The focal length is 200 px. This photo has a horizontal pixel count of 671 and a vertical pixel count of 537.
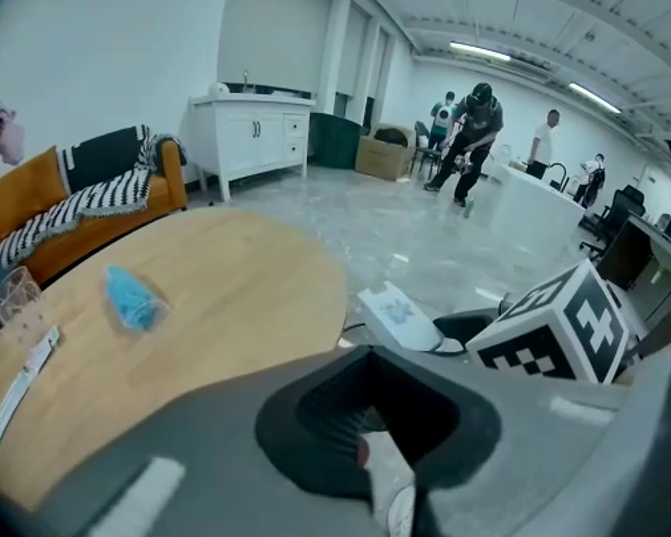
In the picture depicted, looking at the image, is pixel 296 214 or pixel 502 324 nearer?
pixel 502 324

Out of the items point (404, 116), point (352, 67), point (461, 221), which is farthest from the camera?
point (404, 116)

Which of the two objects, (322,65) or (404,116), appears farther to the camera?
(404,116)

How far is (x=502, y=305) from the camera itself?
13.8 cm

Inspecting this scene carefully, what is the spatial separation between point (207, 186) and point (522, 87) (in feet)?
20.208

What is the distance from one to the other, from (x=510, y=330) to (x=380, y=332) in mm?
180

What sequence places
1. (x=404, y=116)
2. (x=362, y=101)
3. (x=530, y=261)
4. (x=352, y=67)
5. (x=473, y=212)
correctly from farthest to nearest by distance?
(x=404, y=116)
(x=362, y=101)
(x=352, y=67)
(x=473, y=212)
(x=530, y=261)

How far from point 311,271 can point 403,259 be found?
88.4 cm

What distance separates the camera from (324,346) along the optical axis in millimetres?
230

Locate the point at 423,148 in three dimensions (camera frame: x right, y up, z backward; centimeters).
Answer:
(133.5, 189.3, -262.2)

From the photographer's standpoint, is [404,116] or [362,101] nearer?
[362,101]

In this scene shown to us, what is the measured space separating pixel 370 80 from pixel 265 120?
2712 millimetres

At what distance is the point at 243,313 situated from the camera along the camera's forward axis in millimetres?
256

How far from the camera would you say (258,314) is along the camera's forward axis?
0.257 metres

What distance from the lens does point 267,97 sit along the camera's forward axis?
125.3 centimetres

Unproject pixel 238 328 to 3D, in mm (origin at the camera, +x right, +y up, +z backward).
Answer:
(-119, -74, -238)

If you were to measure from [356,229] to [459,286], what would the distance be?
2.410 ft

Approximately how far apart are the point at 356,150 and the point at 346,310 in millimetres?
2590

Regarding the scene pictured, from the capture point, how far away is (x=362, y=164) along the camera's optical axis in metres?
2.353

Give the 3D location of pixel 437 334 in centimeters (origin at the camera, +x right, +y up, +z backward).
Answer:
(13.2, -9.0, -24.0)

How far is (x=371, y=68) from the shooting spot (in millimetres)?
2475

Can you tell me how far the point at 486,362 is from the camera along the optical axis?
0.324 ft

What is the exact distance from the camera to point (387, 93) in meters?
3.133
